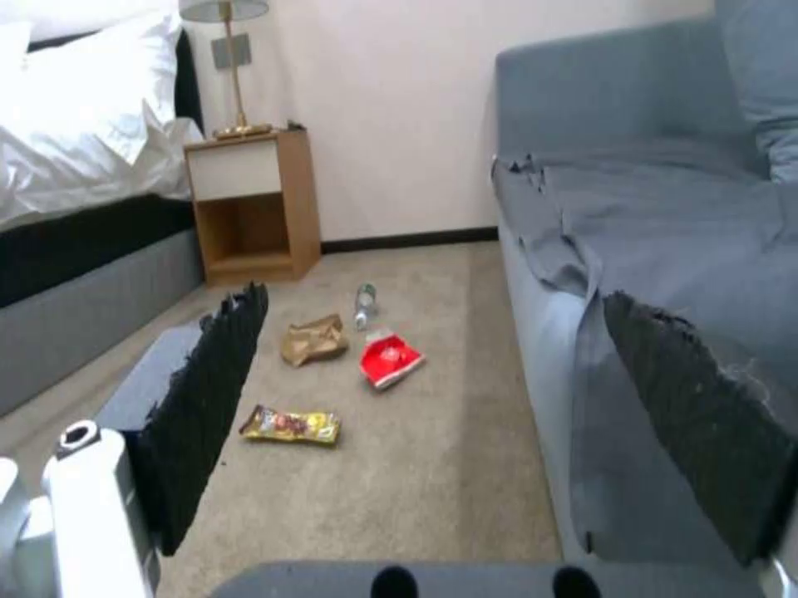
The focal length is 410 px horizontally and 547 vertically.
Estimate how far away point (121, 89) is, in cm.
153.8
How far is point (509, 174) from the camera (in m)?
0.979
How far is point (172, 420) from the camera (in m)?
0.079
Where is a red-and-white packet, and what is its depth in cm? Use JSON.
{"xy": [389, 358], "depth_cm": 94.5}
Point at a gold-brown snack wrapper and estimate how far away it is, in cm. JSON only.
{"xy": [320, 339], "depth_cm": 105.3}
